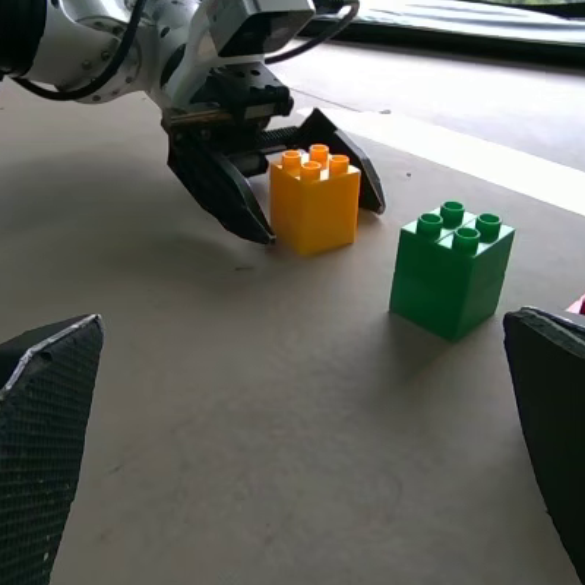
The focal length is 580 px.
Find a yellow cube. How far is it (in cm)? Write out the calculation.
Pixel: (315, 186)
Endpoints: (314, 145), (317, 252)
Span in pixels = sqrt((317 - 314)**2 + (252 - 145)**2) = 107 px
True span ~ 5.1 cm
Distance = focal length * true span / span in pixels = 580 * 5.1 / 107 = 27.6 cm
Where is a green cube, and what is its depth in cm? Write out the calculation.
Pixel: (455, 252)
Endpoints: (433, 332), (463, 210)
Span in pixels = sqrt((463 - 433)**2 + (332 - 210)**2) = 126 px
True span ~ 4.9 cm
Distance = focal length * true span / span in pixels = 580 * 4.9 / 126 = 22.6 cm
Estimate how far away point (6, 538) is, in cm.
6.6
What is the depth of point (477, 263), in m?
0.209
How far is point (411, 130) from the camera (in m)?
0.425
